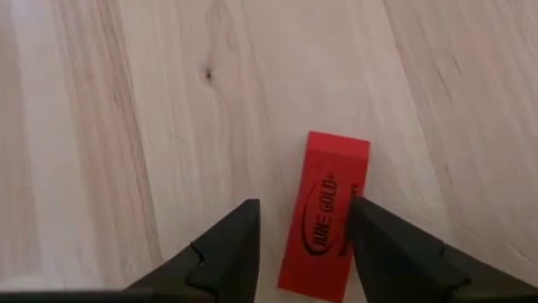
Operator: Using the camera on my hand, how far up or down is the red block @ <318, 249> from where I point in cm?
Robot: down by 0.7cm
